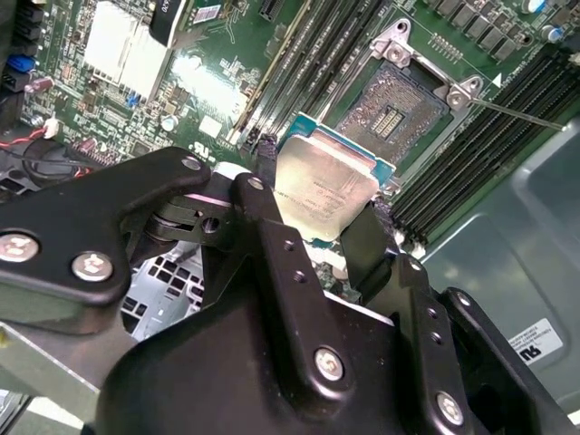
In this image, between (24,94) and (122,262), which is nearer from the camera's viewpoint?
(122,262)

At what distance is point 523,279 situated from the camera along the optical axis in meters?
0.193

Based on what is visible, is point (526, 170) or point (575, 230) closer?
point (575, 230)

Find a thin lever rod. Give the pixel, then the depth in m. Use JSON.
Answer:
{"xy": [517, 112], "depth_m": 0.216}

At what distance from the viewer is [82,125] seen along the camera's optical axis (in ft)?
0.832

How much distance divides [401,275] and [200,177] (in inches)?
2.66

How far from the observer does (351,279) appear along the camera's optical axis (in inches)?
5.50

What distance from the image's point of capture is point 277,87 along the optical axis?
0.729 feet

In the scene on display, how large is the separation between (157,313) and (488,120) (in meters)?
0.269

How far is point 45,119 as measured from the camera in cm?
25.4

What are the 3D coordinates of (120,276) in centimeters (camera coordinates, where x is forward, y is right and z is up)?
(6.2, -2.9, -1.1)

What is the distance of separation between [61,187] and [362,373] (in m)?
0.072

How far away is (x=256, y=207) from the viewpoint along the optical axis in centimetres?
10.0

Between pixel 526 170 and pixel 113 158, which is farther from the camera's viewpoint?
pixel 113 158

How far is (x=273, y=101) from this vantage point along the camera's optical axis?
0.227 meters

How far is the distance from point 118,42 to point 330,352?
8.80 inches

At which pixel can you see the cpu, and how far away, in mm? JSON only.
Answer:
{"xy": [331, 177], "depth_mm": 142}

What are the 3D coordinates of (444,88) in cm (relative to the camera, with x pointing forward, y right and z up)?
(21.3, 9.3, 7.6)

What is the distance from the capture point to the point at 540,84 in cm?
20.5
